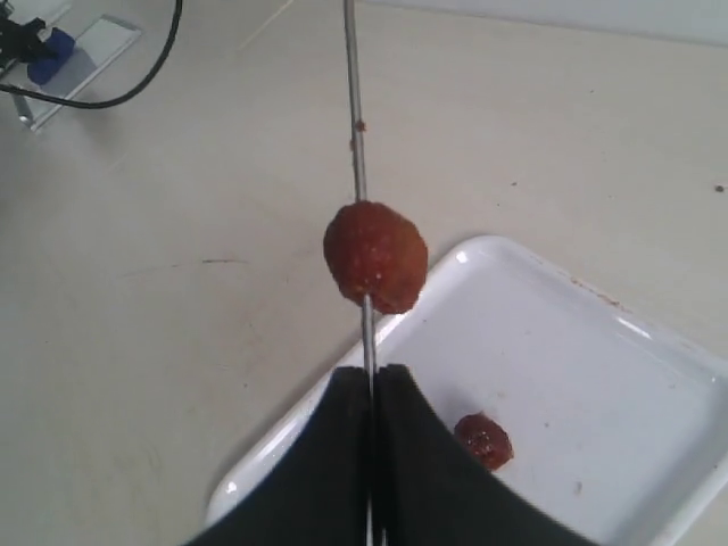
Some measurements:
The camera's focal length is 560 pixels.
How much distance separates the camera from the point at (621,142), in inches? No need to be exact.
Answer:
15 inches.
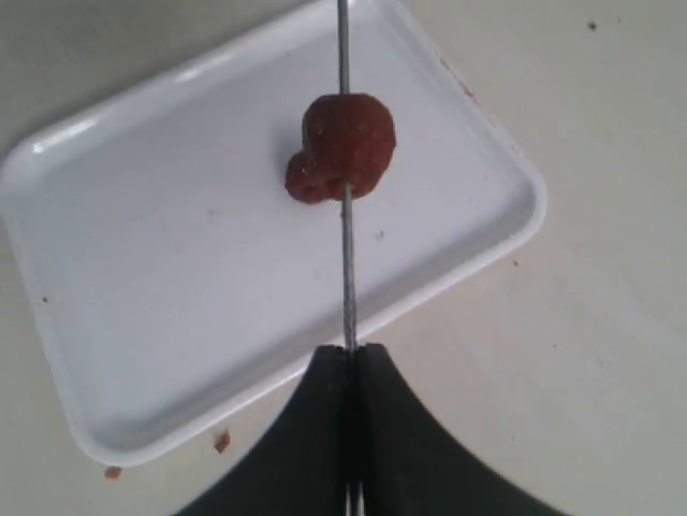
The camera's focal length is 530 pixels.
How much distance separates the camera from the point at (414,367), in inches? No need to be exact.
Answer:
10 inches.
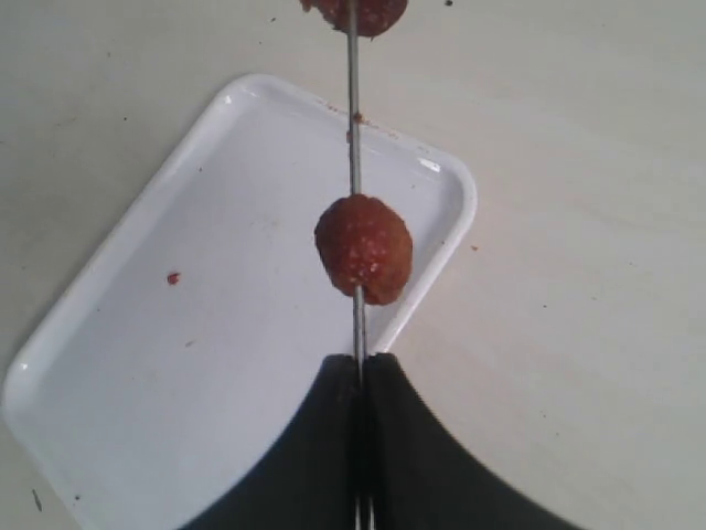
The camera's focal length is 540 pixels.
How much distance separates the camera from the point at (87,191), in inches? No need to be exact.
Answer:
15 inches.
